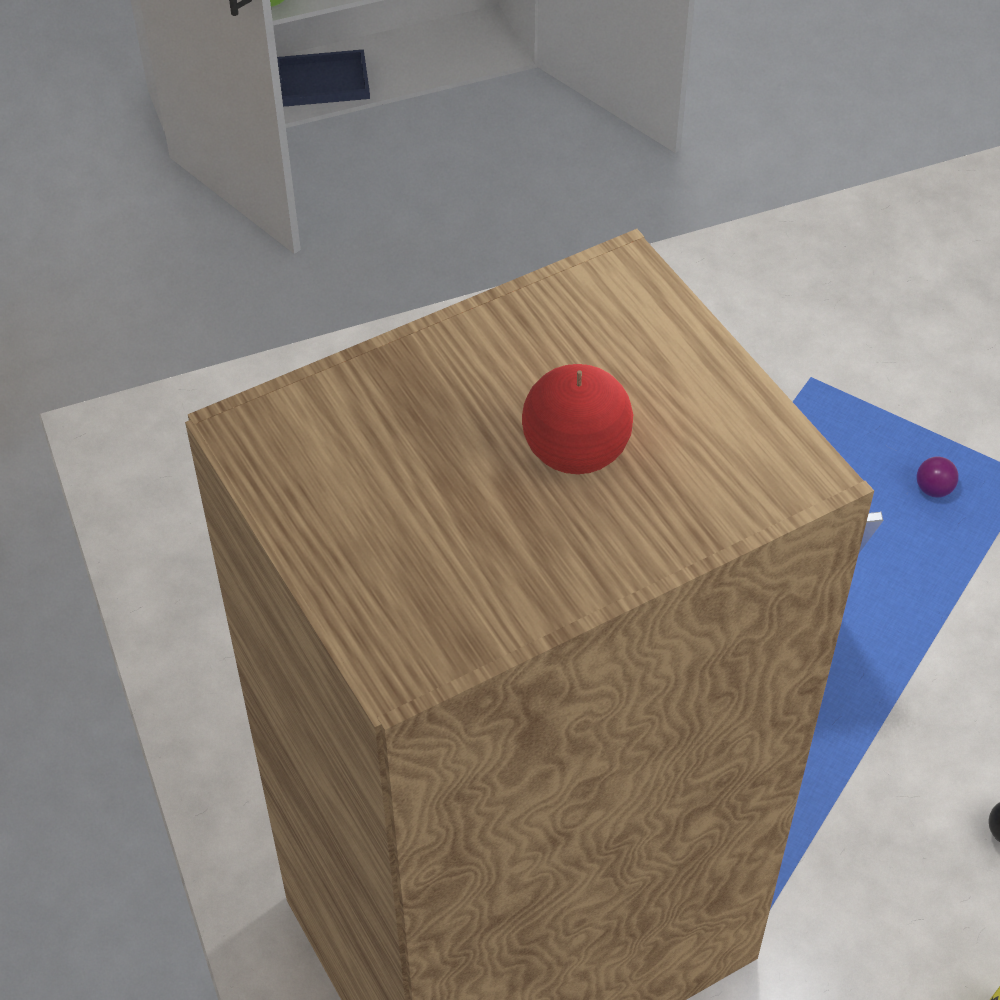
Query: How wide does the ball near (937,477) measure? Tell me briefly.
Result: Close to 0.04 m.
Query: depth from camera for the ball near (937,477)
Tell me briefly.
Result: Roughly 1.76 m.
